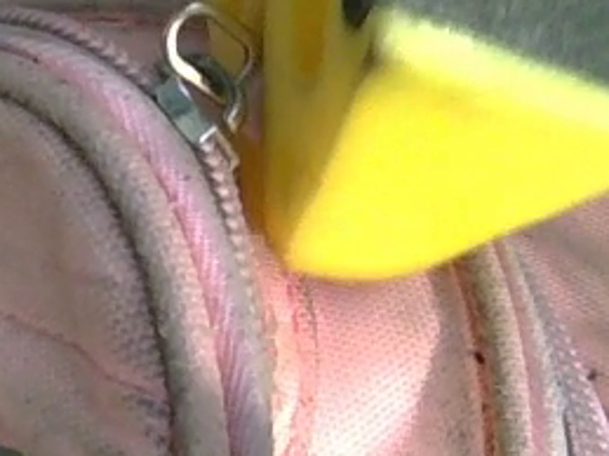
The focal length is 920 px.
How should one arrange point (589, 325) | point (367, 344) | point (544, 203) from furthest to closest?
point (589, 325) → point (367, 344) → point (544, 203)

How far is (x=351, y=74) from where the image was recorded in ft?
0.237

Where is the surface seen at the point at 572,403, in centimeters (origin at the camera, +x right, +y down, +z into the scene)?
(3.2, 2.1, 11.5)

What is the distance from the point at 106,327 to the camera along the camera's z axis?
80 mm

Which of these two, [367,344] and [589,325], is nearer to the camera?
[367,344]

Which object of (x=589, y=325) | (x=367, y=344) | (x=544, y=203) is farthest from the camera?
(x=589, y=325)

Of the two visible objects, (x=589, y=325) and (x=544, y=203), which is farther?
(x=589, y=325)

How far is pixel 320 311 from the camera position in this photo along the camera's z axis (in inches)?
4.22

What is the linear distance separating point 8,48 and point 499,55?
5.4 cm

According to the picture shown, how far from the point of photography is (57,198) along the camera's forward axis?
0.087 metres

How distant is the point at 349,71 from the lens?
0.073 m

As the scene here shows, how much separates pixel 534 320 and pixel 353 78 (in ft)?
0.180

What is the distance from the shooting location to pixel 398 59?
6.8cm

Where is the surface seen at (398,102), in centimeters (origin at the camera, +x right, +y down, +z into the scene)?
(0.7, -0.9, 7.2)

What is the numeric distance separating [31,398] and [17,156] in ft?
0.082

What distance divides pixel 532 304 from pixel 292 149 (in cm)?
4.4

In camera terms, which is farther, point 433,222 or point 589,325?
point 589,325

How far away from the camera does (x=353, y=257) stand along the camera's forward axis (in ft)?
0.324

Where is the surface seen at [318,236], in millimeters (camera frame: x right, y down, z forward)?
(1, 1, 94)

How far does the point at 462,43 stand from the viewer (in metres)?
0.069

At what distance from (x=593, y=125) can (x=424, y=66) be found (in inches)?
0.66

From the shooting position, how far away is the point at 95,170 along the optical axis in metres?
0.086

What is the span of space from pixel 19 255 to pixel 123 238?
0.72 inches
